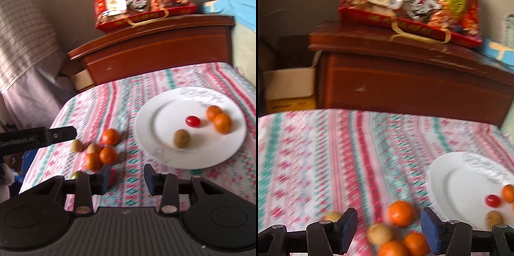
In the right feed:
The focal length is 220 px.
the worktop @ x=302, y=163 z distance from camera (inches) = 11.8
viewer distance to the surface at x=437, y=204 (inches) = 10.2
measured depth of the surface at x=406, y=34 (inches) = 19.4
